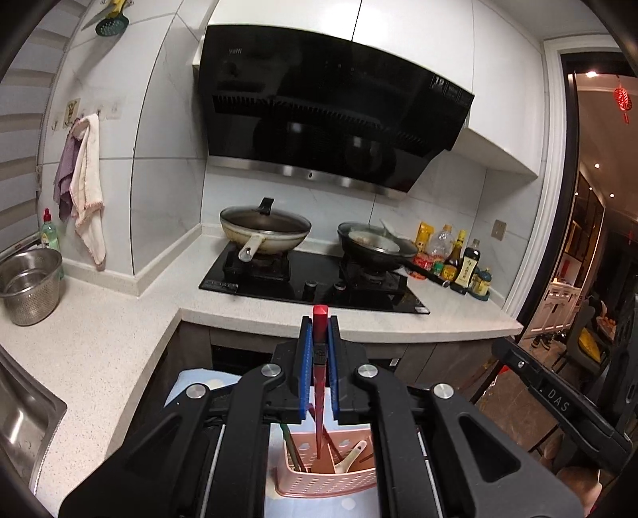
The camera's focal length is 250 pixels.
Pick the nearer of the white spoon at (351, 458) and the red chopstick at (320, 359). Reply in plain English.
The red chopstick is nearer the lens.
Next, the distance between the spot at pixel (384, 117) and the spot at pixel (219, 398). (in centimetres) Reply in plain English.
Around 82.6 centimetres, point to point.
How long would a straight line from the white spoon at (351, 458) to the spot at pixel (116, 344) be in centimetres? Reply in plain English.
It comes to 49.3 centimetres.
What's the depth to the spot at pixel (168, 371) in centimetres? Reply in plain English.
The spot at pixel (168, 371) sits about 45.6 centimetres away.
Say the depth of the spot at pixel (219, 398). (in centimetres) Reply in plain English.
That's 6.9 centimetres.
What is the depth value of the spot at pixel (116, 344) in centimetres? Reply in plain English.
35.5 centimetres or so.
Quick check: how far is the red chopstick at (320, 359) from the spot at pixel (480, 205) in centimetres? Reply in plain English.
I'd say 145.8 centimetres.
